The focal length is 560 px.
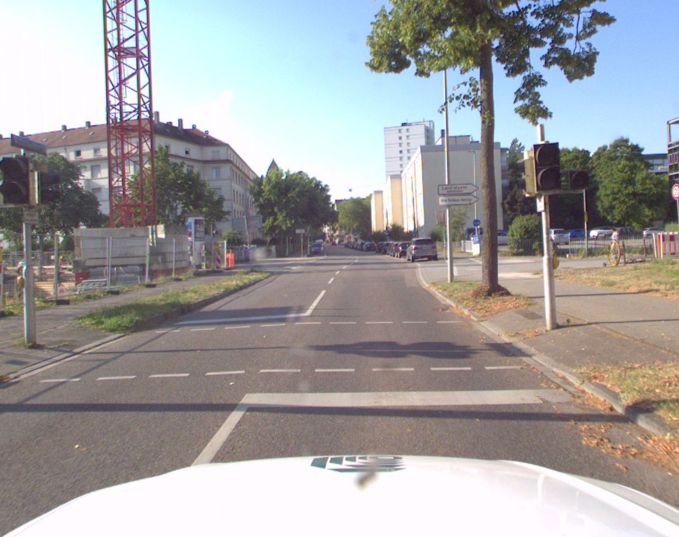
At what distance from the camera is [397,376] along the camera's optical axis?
645cm

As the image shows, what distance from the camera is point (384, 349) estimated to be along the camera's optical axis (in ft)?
26.8

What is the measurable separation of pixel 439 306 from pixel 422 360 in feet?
20.0

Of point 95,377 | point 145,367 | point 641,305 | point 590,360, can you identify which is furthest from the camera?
point 641,305

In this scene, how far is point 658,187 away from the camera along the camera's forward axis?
77.3 metres

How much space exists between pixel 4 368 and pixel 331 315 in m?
6.17

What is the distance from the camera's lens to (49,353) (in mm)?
9000

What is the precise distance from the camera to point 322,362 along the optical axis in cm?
731

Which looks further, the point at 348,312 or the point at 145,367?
the point at 348,312

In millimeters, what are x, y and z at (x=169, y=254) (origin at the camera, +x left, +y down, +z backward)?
(9496, -784, -31414)

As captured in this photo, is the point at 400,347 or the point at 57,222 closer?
the point at 400,347

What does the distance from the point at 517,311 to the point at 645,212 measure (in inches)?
3033

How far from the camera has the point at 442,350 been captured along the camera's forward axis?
8.07m

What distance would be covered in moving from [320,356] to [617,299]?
697cm

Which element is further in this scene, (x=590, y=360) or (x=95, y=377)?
(x=95, y=377)

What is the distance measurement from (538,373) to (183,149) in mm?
76140

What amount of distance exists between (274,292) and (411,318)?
8.58 metres

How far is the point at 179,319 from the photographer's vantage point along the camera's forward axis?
1338 centimetres

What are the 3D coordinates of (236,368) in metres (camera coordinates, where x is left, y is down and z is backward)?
(1.31, 1.24, -7.22)

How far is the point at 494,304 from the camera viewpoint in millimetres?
11770

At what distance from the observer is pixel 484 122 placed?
497 inches

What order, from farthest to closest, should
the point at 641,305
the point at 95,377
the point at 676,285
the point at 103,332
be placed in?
the point at 676,285 > the point at 103,332 > the point at 641,305 > the point at 95,377

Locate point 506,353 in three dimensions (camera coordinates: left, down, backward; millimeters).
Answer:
(-2287, 1141, -7657)
